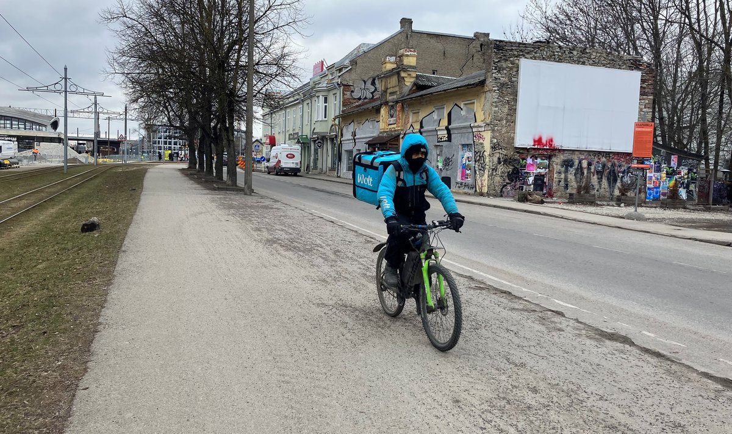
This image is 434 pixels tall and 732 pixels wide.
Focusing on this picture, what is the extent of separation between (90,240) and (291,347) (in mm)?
6911

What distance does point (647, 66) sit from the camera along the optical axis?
28.0 metres

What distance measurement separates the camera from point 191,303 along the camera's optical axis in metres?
5.87

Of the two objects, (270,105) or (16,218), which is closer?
(16,218)

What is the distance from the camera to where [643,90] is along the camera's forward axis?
27.9 meters

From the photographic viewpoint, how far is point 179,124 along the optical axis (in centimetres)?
4403

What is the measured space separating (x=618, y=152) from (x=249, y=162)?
18.2 m

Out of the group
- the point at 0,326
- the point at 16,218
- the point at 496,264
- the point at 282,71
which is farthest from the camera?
the point at 282,71

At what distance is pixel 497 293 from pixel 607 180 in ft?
76.4

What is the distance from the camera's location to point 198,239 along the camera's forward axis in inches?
400

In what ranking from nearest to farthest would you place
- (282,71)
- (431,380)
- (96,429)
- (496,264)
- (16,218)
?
(96,429), (431,380), (496,264), (16,218), (282,71)

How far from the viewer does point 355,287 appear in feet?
22.3

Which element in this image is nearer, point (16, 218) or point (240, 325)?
point (240, 325)

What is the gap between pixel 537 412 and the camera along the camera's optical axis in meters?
3.46

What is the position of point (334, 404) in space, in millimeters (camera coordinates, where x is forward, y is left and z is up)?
(3508, 201, -1201)

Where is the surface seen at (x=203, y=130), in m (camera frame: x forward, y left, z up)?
(30.34, 9.02, 4.77)

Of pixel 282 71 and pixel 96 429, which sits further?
pixel 282 71

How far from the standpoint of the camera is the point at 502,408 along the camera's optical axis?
11.5ft

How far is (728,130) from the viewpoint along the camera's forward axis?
28750 mm

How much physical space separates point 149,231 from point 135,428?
27.7 feet

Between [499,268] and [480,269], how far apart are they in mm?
326

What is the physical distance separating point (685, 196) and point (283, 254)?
82.8 feet

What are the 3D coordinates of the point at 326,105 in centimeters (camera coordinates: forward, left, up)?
(5009, 360, 1017)
